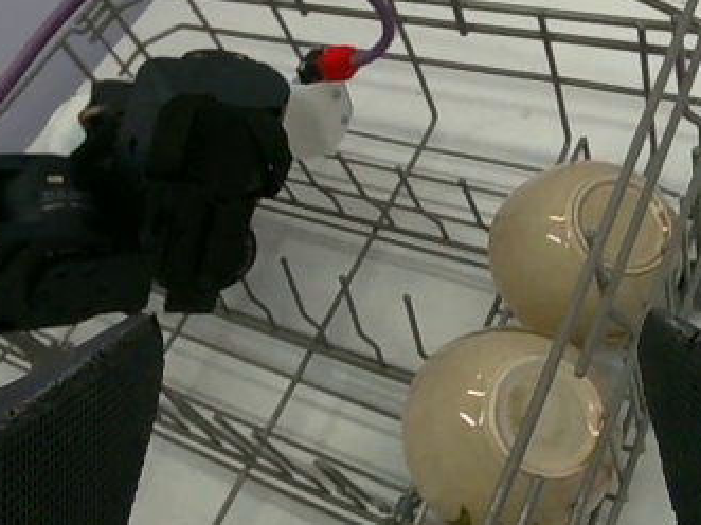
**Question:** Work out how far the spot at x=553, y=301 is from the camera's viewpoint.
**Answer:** Approximately 17.8 inches.

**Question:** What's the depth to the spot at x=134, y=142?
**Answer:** Approximately 15.2 inches.

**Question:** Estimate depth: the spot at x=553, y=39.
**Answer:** Approximately 20.2 inches.

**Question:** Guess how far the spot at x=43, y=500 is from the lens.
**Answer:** Approximately 4.1 inches.

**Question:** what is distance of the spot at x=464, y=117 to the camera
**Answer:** Approximately 26.1 inches.

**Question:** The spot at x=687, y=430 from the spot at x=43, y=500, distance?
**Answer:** Approximately 3.5 inches.

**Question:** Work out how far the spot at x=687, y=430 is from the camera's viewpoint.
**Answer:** Approximately 4.8 inches.

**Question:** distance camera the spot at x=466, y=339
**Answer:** Approximately 17.4 inches.

